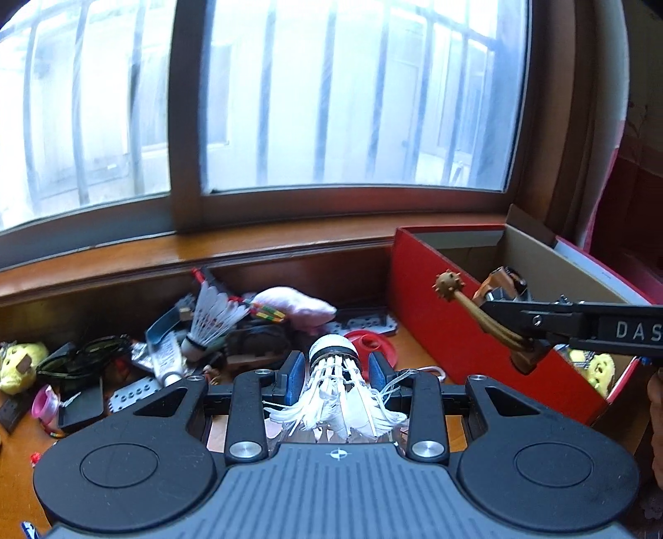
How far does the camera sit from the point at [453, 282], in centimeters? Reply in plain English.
Along the camera's viewing axis, the point at [453, 282] is 18.0 cm out.

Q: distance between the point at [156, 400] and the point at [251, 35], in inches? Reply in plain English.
The 3D distance between the point at [156, 400] and the point at [251, 35] comes to 22.4 in.

